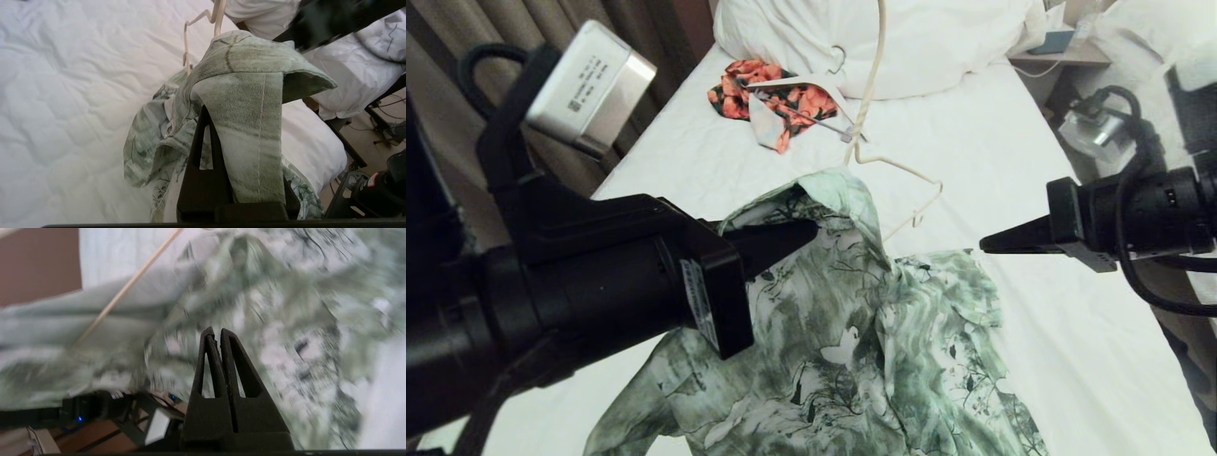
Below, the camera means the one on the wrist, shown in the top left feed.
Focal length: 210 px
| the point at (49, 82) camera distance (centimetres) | 43.9 |
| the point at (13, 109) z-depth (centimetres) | 39.6 |
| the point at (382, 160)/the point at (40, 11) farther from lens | point at (382, 160) |
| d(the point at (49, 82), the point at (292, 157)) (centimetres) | 59.1 |
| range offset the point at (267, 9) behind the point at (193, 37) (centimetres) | 40.7 |
